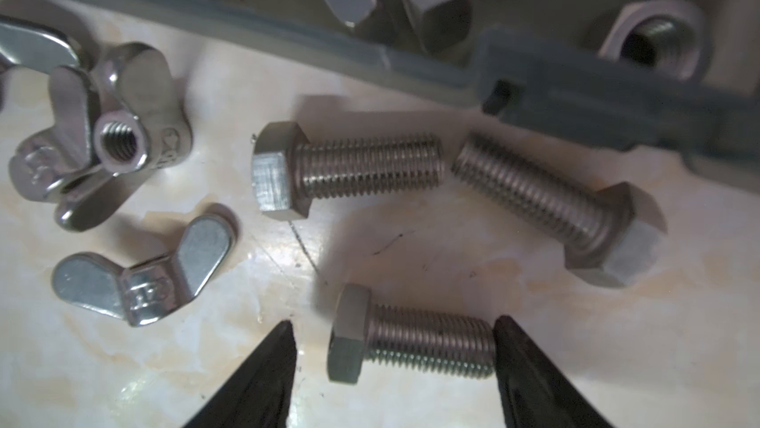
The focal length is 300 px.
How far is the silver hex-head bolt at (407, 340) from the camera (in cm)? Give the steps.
Real size: about 5.0 cm
Edges: (331, 331), (495, 351)
Size in the image = sqrt((495 - 331)^2 + (351 - 331)^2) = 165 px
Depth = focal length * real size / size in the image = 300 * 5.0 / 165 = 9.1 cm
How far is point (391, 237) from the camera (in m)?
0.100
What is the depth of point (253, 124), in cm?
9.8
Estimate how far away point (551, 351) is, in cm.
10.2
